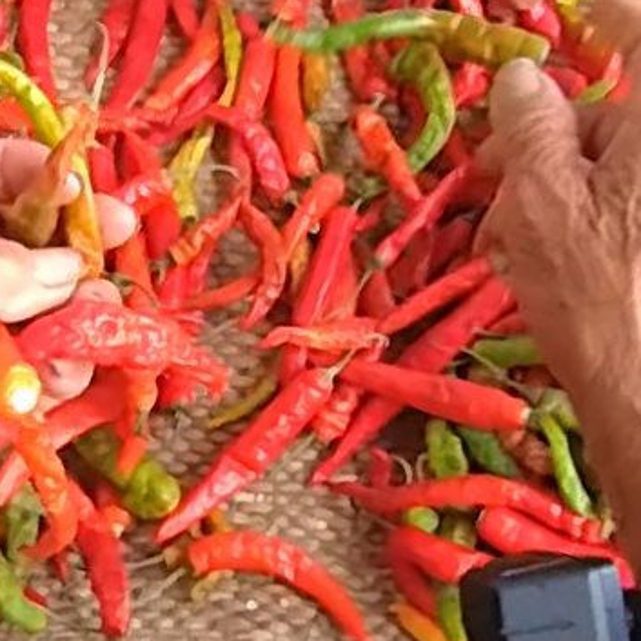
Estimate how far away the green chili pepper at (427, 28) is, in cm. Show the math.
Opposite edges: (272, 29), (550, 49)
Actual size ≈ 9.0 cm
Size in the image = √((550 − 272)² + (49 − 29)²) = 279 px
Focal length ≈ 1040 px
Distance from the camera = focal length × actual size ÷ size in the image = 1040 × 9.0 ÷ 279 = 33.5 cm
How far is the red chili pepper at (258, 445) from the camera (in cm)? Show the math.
Opposite edges: (335, 365), (165, 543)
Actual size ≈ 10.4 cm
Size in the image = √((335 − 165)² + (543 − 365)²) = 246 px
Distance from the camera = focal length × actual size ÷ size in the image = 1040 × 10.4 ÷ 246 = 44.0 cm
